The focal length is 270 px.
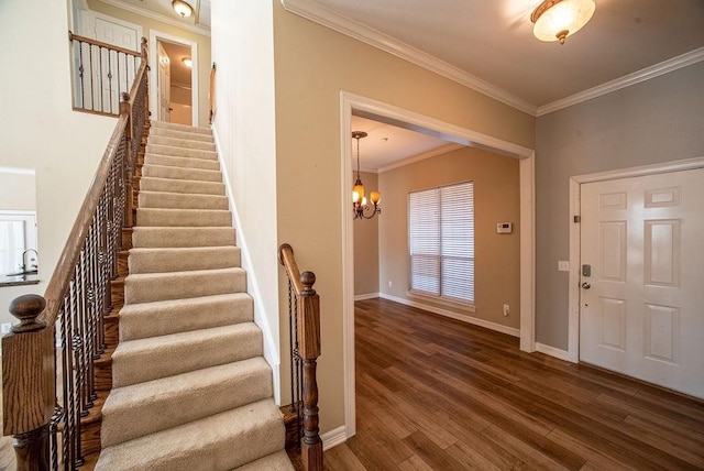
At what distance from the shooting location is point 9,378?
2.60 feet

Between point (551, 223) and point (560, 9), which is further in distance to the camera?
point (551, 223)

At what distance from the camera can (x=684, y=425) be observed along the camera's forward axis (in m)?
2.02

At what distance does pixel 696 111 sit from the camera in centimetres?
230

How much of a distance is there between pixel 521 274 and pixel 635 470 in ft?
6.60

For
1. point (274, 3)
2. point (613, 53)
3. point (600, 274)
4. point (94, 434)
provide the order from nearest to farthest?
point (94, 434), point (274, 3), point (613, 53), point (600, 274)

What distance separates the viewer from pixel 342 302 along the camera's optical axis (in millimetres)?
1905

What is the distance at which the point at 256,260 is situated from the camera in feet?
7.11

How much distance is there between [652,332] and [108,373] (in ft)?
14.2

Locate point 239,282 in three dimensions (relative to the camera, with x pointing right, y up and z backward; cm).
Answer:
(-96, -40, -233)

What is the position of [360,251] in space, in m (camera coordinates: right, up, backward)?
(0.18, -0.36, -6.09)

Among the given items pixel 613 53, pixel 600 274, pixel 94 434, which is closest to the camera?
pixel 94 434

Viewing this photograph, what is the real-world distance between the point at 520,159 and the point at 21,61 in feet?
19.6

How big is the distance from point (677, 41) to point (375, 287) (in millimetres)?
5408

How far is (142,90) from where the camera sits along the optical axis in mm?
3568

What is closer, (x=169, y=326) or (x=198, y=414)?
(x=198, y=414)

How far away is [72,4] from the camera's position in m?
3.66

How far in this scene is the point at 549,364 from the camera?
2982 mm

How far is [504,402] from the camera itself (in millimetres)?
2328

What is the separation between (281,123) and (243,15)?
59.1 inches

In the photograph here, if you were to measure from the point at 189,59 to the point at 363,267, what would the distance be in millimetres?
5935

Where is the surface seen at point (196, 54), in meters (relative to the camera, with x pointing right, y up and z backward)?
(-2.98, 3.47, -5.22)
